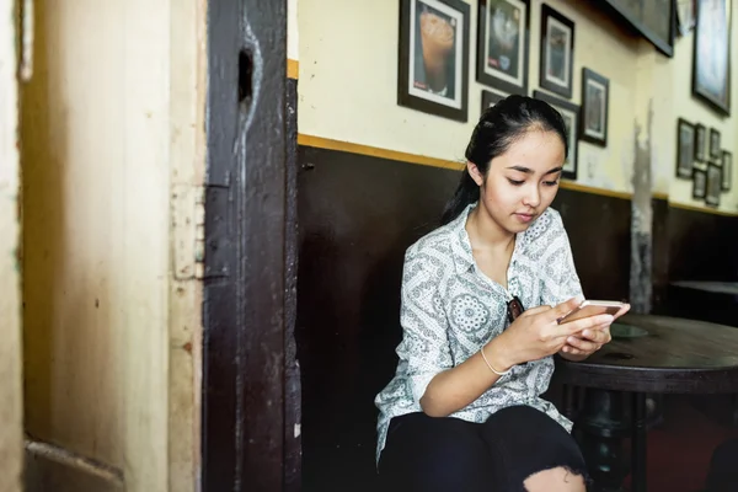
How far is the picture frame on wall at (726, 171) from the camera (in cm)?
558.2
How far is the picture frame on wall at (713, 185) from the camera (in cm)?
527.0
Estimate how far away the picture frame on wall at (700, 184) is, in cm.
499.6
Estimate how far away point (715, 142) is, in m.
5.250
